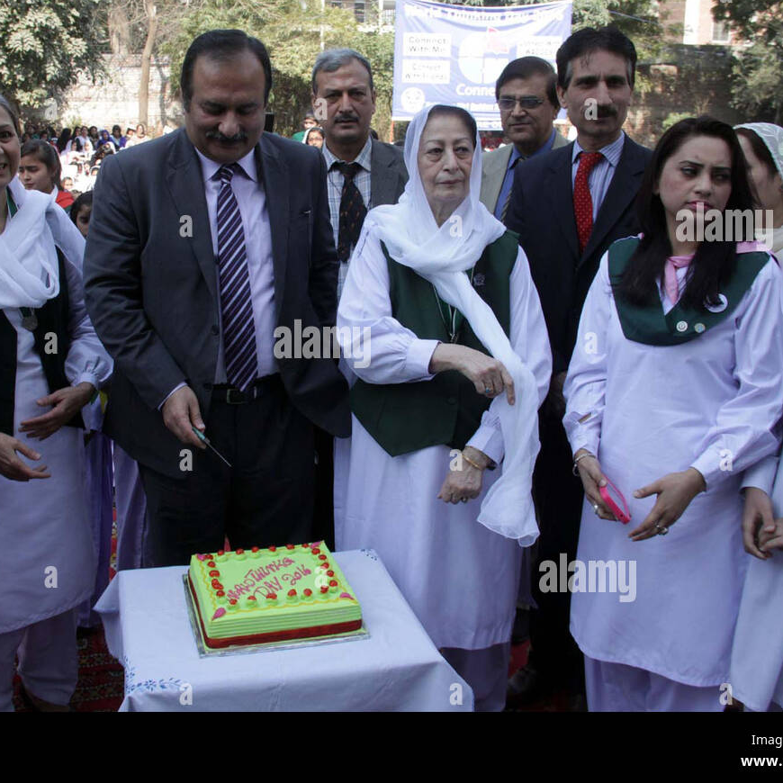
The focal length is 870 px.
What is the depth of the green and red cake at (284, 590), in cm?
196.6
